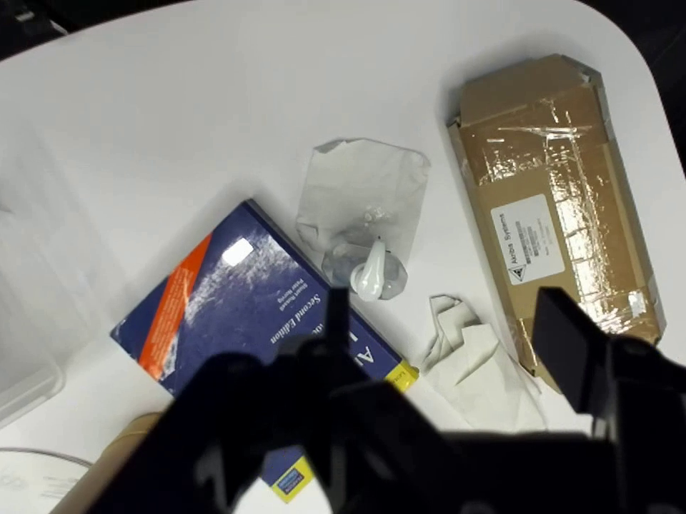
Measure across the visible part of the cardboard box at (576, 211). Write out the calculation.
Real span ≈ 14.1 cm
Edges: (481, 240), (631, 196)
Span in the image = √((631 - 481)² + (240 - 196)²) = 156 px
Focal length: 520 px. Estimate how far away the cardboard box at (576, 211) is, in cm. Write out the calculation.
Distance from the camera = focal length · real span / span in the image = 520 · 14.1 / 156 = 47.0 cm
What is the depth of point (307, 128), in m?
0.514
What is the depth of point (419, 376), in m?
0.544
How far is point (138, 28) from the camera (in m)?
0.499
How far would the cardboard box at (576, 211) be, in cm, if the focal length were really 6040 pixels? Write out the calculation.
Distance from the camera = focal length · real span / span in the image = 6040 · 14.1 / 156 = 545.9 cm
